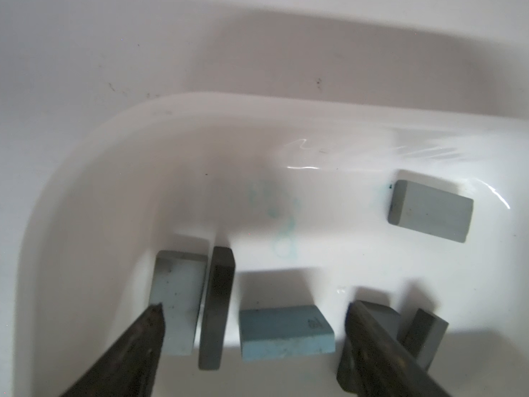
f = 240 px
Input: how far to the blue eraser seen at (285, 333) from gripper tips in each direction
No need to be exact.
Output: 2 cm right, 3 cm down and 1 cm forward in the gripper frame.
